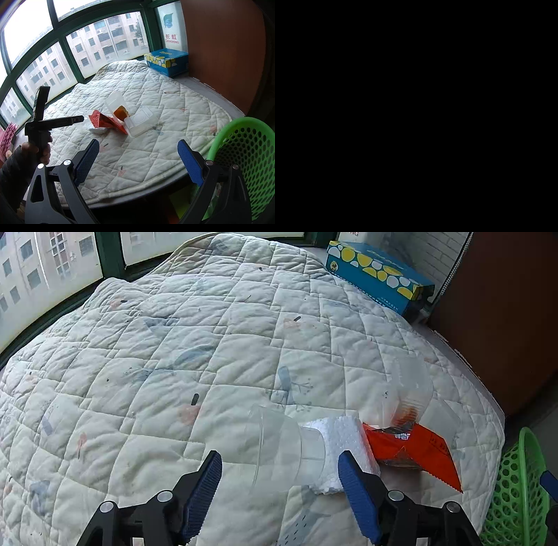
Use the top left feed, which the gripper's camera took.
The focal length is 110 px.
the spot at pixel (177,114) depth value ... 28 cm
distance from the spot at pixel (107,155) to the spot at pixel (197,101) ... 30 cm
the spot at pixel (197,101) vs the spot at pixel (154,190) nearer ... The spot at pixel (154,190)
the spot at pixel (97,172) z-depth ... 21 cm
the spot at pixel (198,95) compared to the spot at pixel (107,155), nearer ... The spot at pixel (107,155)
the spot at pixel (123,160) range from camera ... 22 cm
point-to-point distance the spot at pixel (97,172)–the spot at pixel (123,160) ... 7 cm
